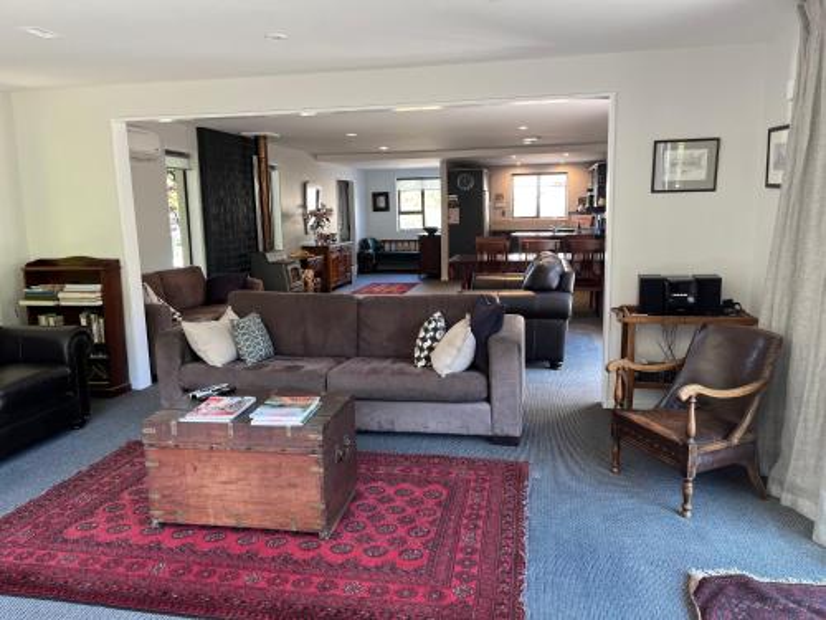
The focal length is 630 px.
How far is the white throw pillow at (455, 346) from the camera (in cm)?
377.9
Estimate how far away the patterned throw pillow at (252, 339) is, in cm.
420.7
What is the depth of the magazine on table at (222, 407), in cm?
290.4
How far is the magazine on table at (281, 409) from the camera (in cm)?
284.2
